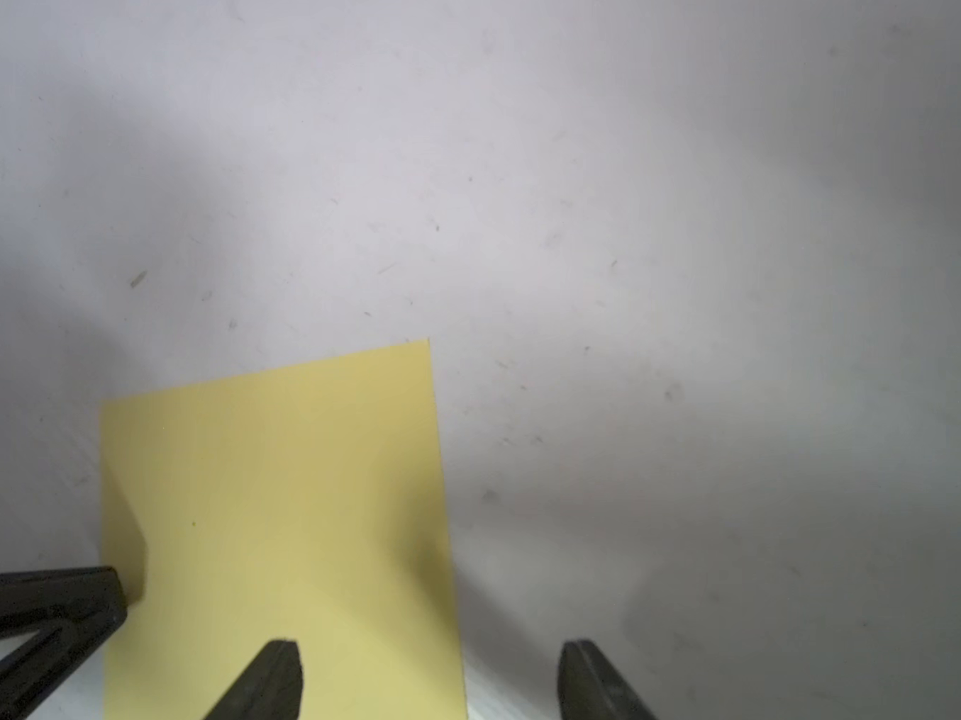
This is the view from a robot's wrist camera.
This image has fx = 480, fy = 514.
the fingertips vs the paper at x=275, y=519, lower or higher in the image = lower
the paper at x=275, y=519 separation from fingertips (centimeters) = 6
